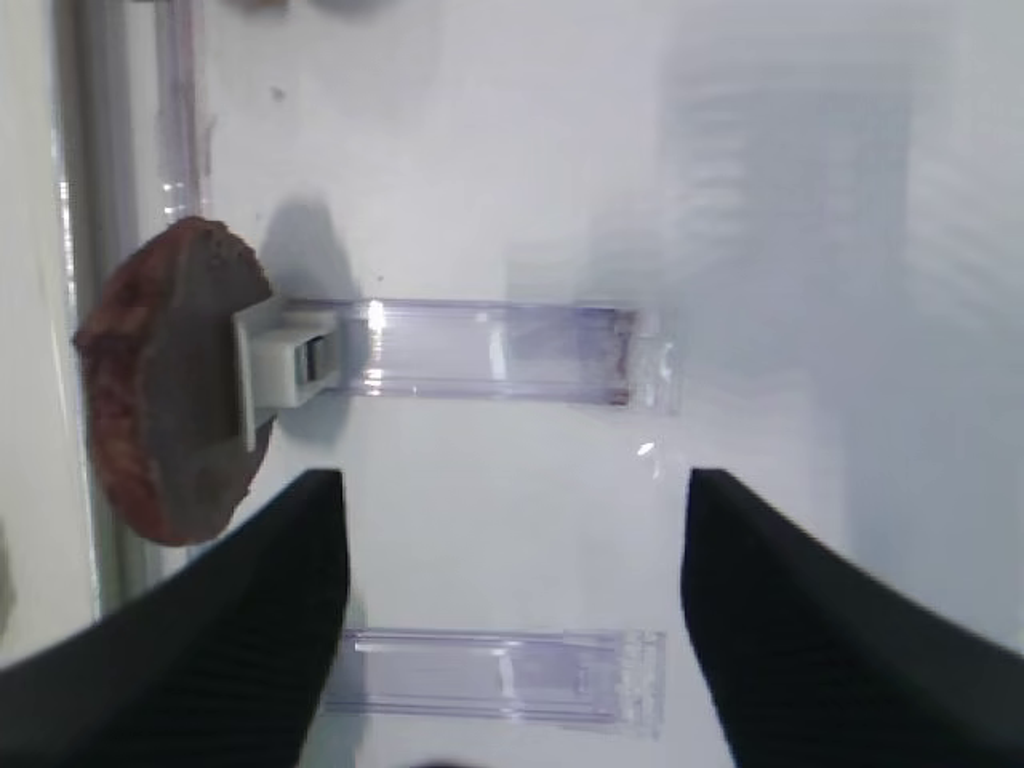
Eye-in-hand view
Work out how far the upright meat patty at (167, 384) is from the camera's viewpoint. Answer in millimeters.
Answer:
194 mm
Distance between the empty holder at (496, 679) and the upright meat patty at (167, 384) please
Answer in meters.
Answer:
0.18 m
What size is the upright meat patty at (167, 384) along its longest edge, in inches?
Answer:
3 in
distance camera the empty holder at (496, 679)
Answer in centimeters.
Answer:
30 cm
